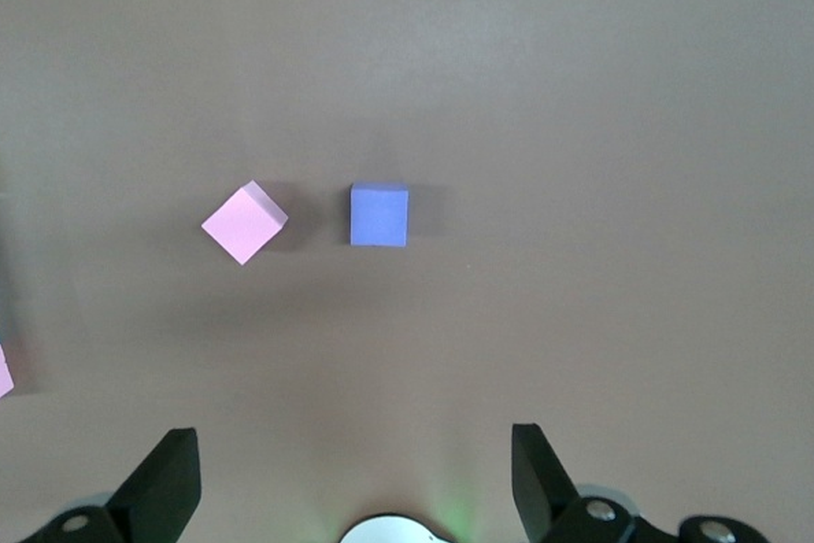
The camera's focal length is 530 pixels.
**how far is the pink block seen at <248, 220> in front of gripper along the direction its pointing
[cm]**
roughly 40 cm

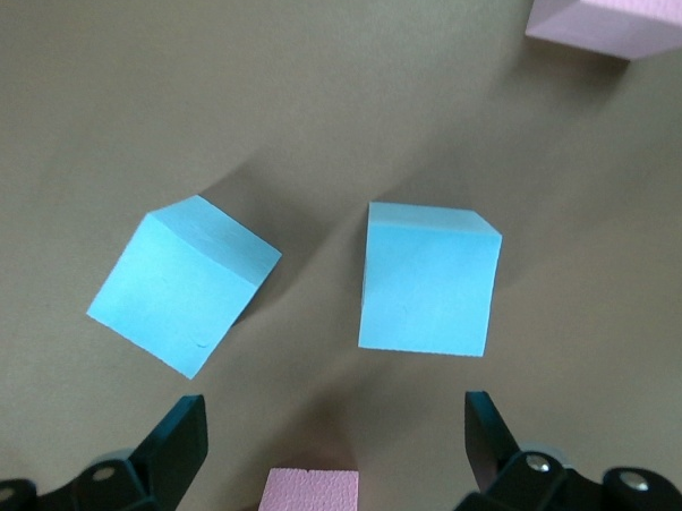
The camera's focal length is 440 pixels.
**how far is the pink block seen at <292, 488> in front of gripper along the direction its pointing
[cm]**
roughly 11 cm

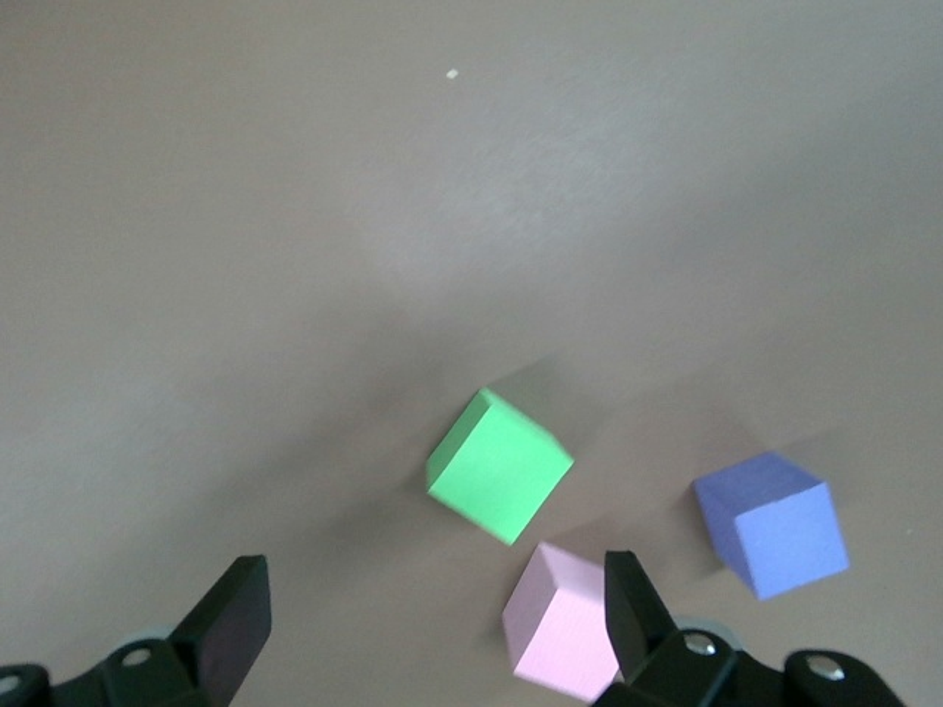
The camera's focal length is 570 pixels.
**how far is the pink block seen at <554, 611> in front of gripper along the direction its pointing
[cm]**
roughly 16 cm

